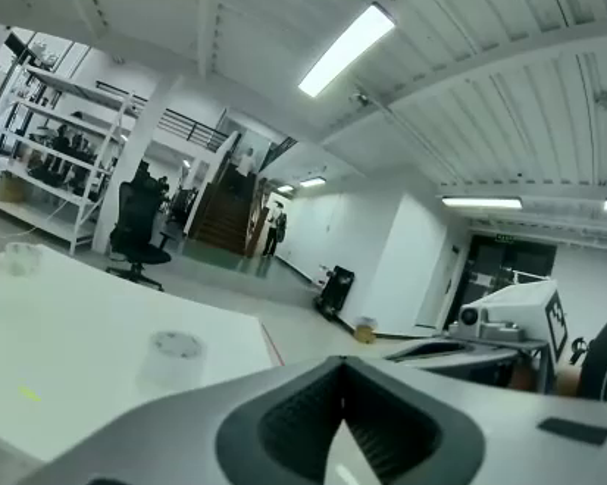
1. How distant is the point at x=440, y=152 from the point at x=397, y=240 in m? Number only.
1.30
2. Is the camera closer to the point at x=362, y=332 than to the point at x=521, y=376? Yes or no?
no
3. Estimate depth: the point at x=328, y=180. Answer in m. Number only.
4.75
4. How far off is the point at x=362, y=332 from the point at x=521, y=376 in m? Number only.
2.89
